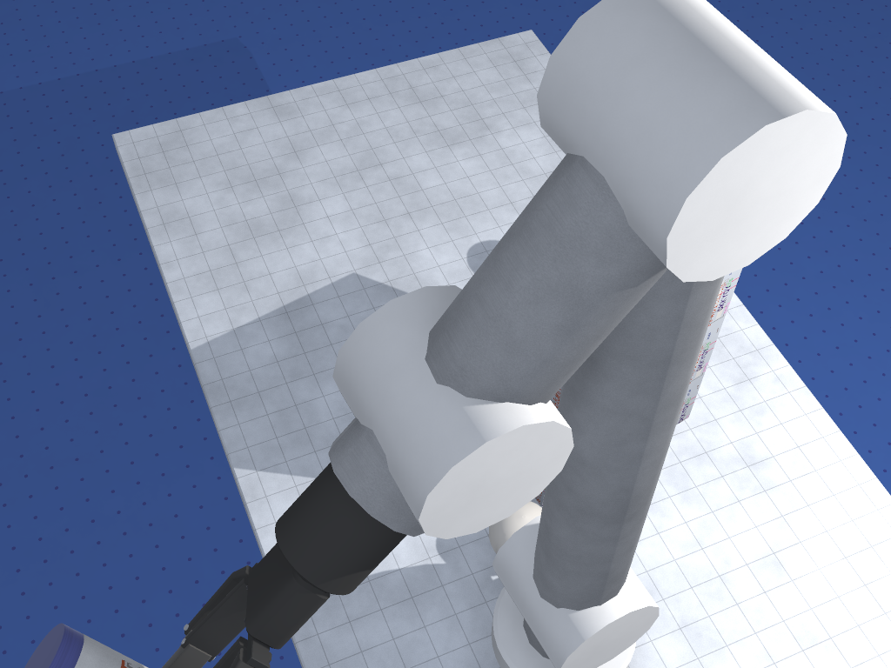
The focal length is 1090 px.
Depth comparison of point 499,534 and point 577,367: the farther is point 499,534.
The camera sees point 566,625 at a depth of 0.94 meters.
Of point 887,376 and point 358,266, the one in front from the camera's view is point 358,266.
